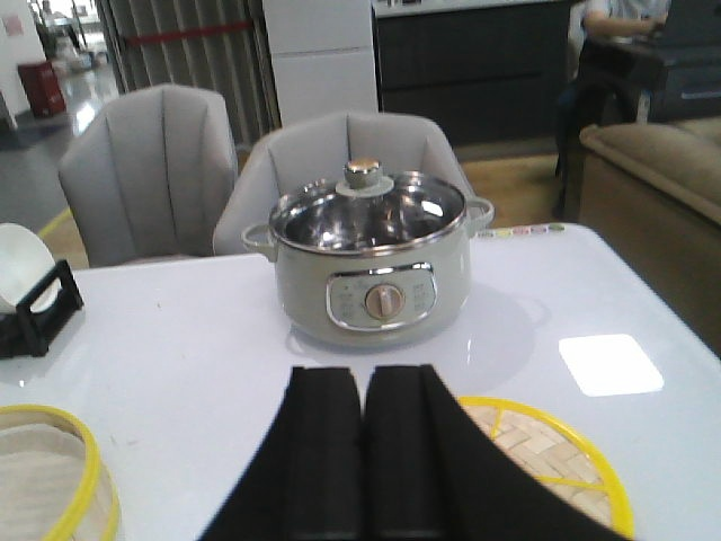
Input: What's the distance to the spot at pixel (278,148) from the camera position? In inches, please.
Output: 39.8in.
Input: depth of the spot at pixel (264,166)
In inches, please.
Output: 39.3in.
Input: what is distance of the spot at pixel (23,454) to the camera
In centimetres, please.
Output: 51.1cm.
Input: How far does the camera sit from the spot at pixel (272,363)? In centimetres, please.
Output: 65.2cm.
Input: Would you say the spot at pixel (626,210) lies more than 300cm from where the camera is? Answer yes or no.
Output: No.
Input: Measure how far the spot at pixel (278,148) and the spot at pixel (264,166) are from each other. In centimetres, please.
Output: 4.5cm.
